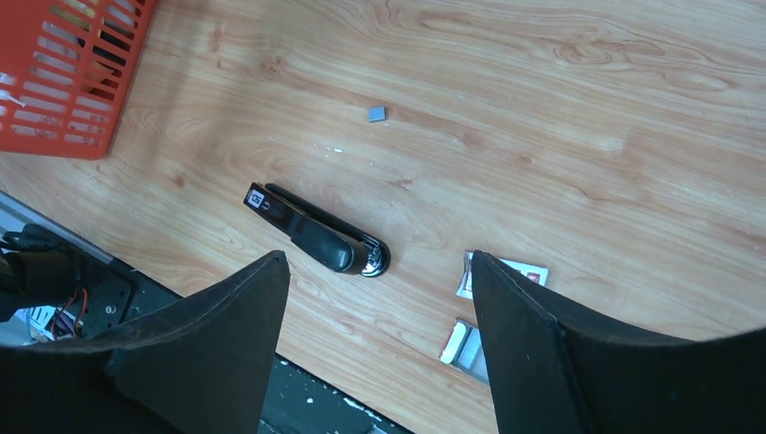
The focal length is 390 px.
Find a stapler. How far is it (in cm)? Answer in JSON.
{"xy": [336, 243], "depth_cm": 30.7}
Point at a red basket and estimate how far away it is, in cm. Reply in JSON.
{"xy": [70, 40], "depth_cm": 39.7}
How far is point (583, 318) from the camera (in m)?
0.080
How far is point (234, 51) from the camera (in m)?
0.435
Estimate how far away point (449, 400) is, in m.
0.337
